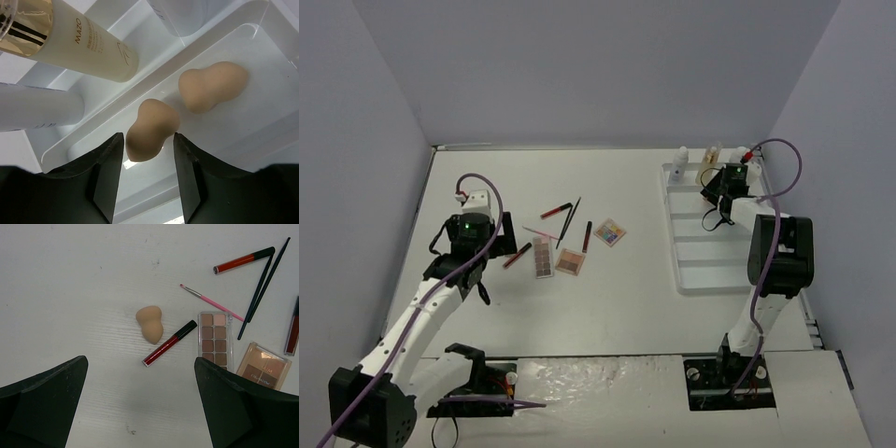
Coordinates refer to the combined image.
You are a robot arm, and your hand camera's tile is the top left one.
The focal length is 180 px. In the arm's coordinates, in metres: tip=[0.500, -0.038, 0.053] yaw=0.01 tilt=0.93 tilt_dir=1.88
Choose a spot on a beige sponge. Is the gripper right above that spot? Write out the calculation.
Beige sponge: at (152, 128)
Going straight down, the gripper lands at: (147, 136)
Error right in the picture ≈ 0.007 m
Error up in the picture ≈ 0.008 m
Picture right, in the arm's axes = (cos(yaw), sin(yaw)) = (cos(0.01), sin(0.01)) = (1.000, 0.010)
Picture up, in the arm's axes = (-sin(yaw), cos(yaw)) = (-0.010, 1.000)
Move = error right × picture right + error up × picture up = 0.007 × (1.000, 0.010) + 0.008 × (-0.010, 1.000) = (0.007, 0.008) m
New position = tip + move = (0.500, -0.038) + (0.007, 0.008) = (0.507, -0.030) m
Distance to move = √(0.007² + 0.008²) = 0.011 m
Lined up (within 0.02 m)? 0.011 < 0.02, so yes
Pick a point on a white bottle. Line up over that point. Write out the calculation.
White bottle: at (37, 107)
Going straight down, the gripper lands at: (147, 136)
Error right in the picture ≈ -0.105 m
Error up in the picture ≈ 0.025 m
Picture right, in the arm's axes = (cos(yaw), sin(yaw)) = (cos(0.01), sin(0.01)) = (1.000, 0.010)
Picture up, in the arm's axes = (-sin(yaw), cos(yaw)) = (-0.010, 1.000)
Move = error right × picture right + error up × picture up = -0.105 × (1.000, 0.010) + 0.025 × (-0.010, 1.000) = (-0.105, 0.024) m
New position = tip + move = (0.500, -0.038) + (-0.105, 0.024) = (0.395, -0.014) m
Distance to move = √((-0.105)² + 0.024²) = 0.108 m
Already lined up (within 0.02 m)? 0.108 ≥ 0.02, so no
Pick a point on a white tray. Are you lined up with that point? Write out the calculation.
White tray: at (201, 44)
Going straight down, the gripper lands at: (147, 136)
Error right in the picture ≈ 0.040 m
Error up in the picture ≈ 0.080 m
Picture right, in the arm's axes = (cos(yaw), sin(yaw)) = (cos(0.01), sin(0.01)) = (1.000, 0.010)
Picture up, in the arm's axes = (-sin(yaw), cos(yaw)) = (-0.010, 1.000)
Move = error right × picture right + error up × picture up = 0.040 × (1.000, 0.010) + 0.080 × (-0.010, 1.000) = (0.039, 0.080) m
New position = tip + move = (0.500, -0.038) + (0.039, 0.080) = (0.539, 0.042) m
Distance to move = √(0.039² + 0.080²) = 0.089 m
Lined up (within 0.02 m)? 0.089 ≥ 0.02, so no
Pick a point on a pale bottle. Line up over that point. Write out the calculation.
Pale bottle: at (84, 44)
Going straight down, the gripper lands at: (147, 136)
Error right in the picture ≈ -0.030 m
Error up in the picture ≈ 0.066 m
Picture right, in the arm's axes = (cos(yaw), sin(yaw)) = (cos(0.01), sin(0.01)) = (1.000, 0.010)
Picture up, in the arm's axes = (-sin(yaw), cos(yaw)) = (-0.010, 1.000)
Move = error right × picture right + error up × picture up = -0.030 × (1.000, 0.010) + 0.066 × (-0.010, 1.000) = (-0.031, 0.066) m
New position = tip + move = (0.500, -0.038) + (-0.031, 0.066) = (0.469, 0.028) m
Distance to move = √((-0.031)² + 0.066²) = 0.073 m
Already lined up (within 0.02 m)? 0.073 ≥ 0.02, so no
